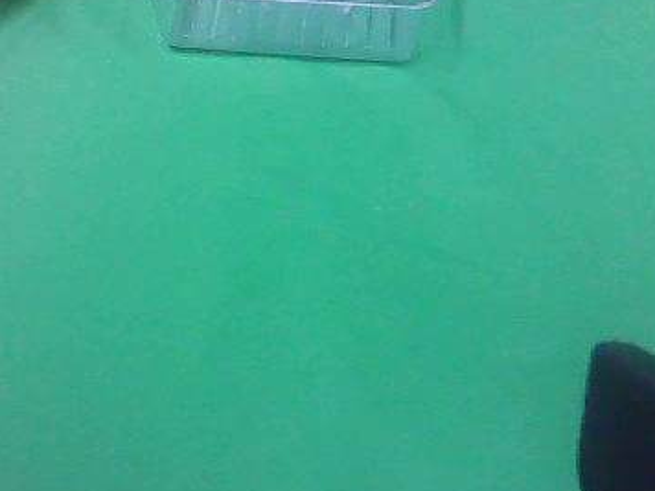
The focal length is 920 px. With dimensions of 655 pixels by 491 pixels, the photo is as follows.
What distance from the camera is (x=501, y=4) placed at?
0.435 m

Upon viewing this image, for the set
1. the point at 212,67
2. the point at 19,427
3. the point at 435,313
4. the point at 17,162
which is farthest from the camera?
the point at 212,67

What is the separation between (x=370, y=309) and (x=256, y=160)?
0.271 feet

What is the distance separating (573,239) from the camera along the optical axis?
371 millimetres

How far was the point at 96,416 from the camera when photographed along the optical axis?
1.085 feet

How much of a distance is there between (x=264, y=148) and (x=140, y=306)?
8.8 centimetres

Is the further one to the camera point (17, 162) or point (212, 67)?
point (212, 67)

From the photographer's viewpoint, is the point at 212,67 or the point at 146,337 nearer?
the point at 146,337

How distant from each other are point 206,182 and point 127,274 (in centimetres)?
5.3

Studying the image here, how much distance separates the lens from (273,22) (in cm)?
40.1

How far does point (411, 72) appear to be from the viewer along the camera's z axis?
41.4cm

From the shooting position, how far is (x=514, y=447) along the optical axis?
0.330m

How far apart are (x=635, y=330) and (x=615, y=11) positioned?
161 millimetres

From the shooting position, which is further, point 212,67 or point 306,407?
point 212,67

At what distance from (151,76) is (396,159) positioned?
0.387ft

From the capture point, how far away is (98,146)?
390mm

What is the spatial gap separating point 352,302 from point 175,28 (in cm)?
15.4

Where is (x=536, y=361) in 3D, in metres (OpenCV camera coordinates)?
(0.074, 0.041, 0.346)

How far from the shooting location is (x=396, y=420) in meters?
0.333

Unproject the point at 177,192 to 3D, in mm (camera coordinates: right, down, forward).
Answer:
(-62, -22, 379)

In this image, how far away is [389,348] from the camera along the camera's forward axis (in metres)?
0.347

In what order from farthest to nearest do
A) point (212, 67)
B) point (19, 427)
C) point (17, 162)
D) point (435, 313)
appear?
1. point (212, 67)
2. point (17, 162)
3. point (435, 313)
4. point (19, 427)

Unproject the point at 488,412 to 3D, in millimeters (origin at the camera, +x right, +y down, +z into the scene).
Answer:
(55, 58, 336)
